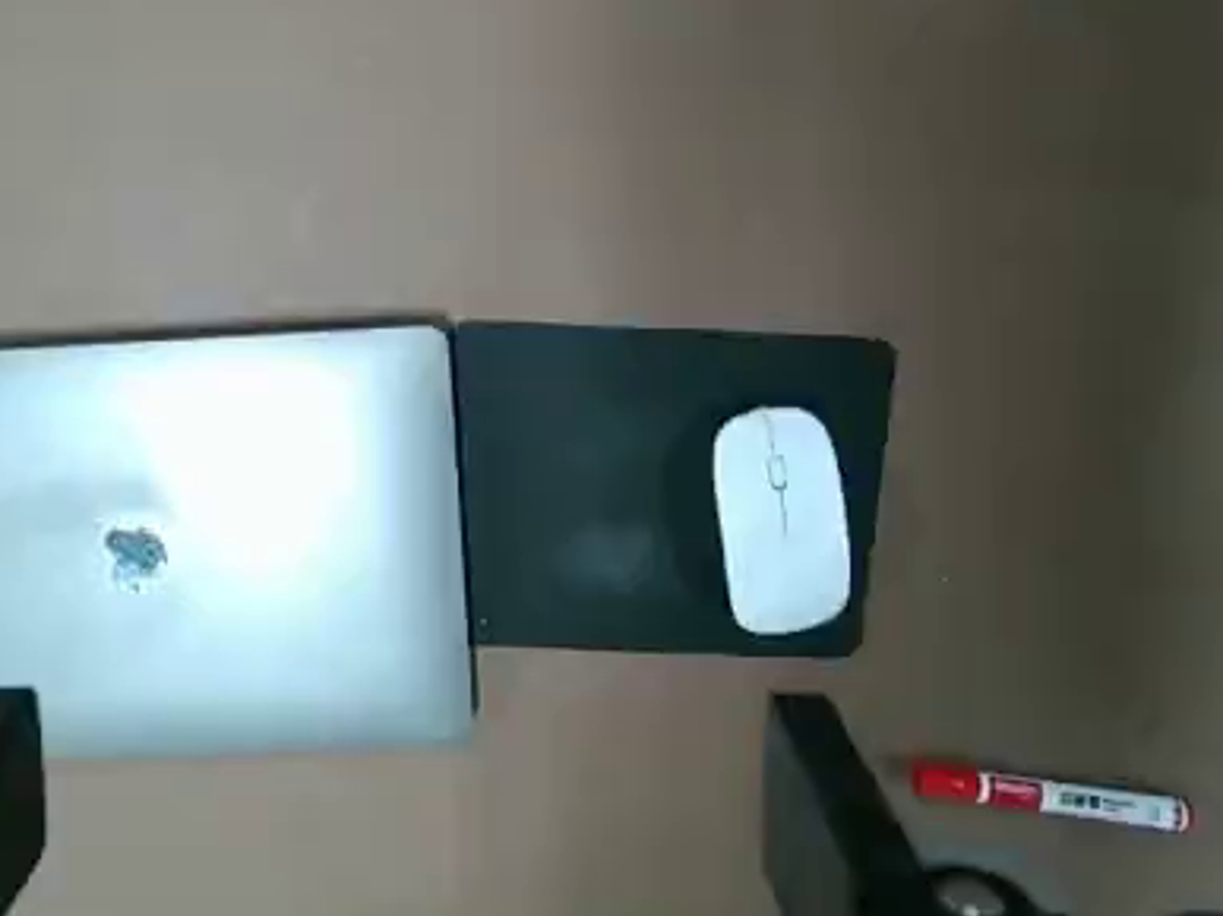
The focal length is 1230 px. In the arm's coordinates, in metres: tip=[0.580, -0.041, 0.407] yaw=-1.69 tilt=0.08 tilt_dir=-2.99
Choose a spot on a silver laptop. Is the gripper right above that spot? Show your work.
Silver laptop: pixel (143, 529)
Where the gripper would land: (454, 236)
Gap right in the picture: about -0.148 m
Gap up in the picture: about -0.137 m
Picture right, in the arm's axes = (cos(yaw), sin(yaw)) = (cos(-1.69), sin(-1.69)) = (-0.119, -0.993)
Picture up, in the arm's axes = (-sin(yaw), cos(yaw)) = (0.993, -0.119)
Move = gap right * picture right + gap up * picture up = -0.148 * (-0.119, -0.993) + (-0.137) * (0.993, -0.119) = (-0.118, 0.163) m
New position = tip + move = (0.580, -0.041) + (-0.118, 0.163) = (0.462, 0.122) m
Length of the move = sqrt((-0.118)^2 + 0.163^2) = 0.201 m
Lined up (within 0.02 m)? 0.201 >= 0.02, so no
